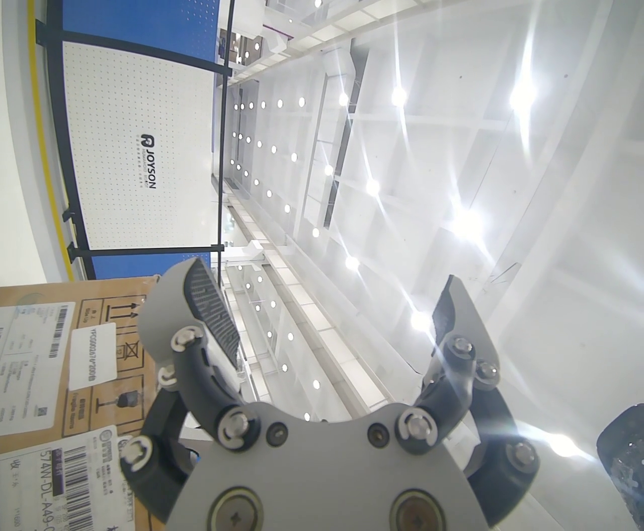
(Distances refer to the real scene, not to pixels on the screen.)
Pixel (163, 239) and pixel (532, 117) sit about 434 centimetres from each other.
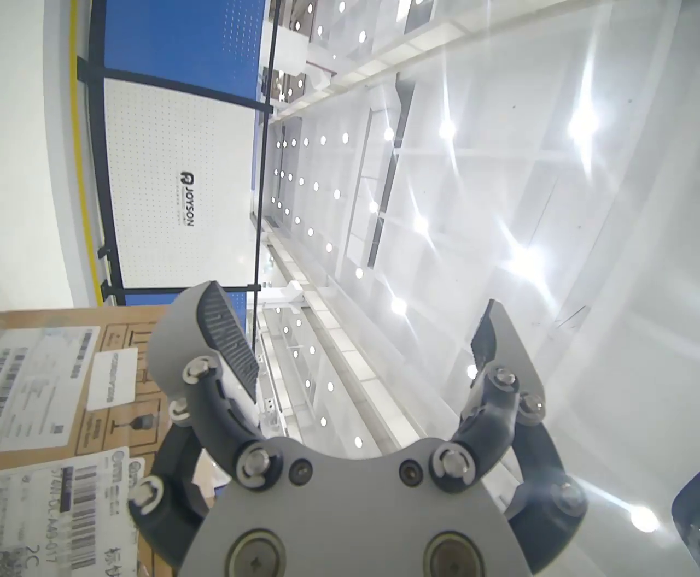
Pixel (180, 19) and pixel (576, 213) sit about 407 centimetres from each other.
